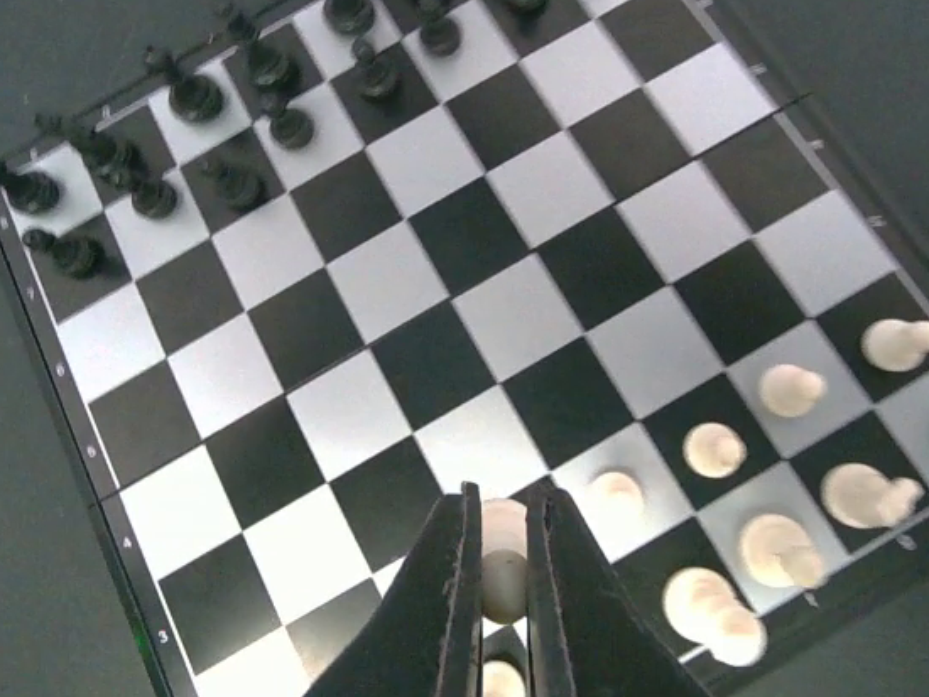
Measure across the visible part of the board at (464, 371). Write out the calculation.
Actual span: about 27.1 cm
Edge pixels: (120, 562), (845, 160)
Span in the image = sqrt((845 - 120)^2 + (562 - 160)^2) = 829 px
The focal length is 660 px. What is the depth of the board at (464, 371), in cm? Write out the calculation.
Depth = focal length * actual span / span in the image = 660 * 27.1 / 829 = 21.6 cm
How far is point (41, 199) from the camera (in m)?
0.24
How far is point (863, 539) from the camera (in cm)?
19.0
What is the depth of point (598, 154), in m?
0.22
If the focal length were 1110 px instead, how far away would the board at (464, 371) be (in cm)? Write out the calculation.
Depth = focal length * actual span / span in the image = 1110 * 27.1 / 829 = 36.3 cm
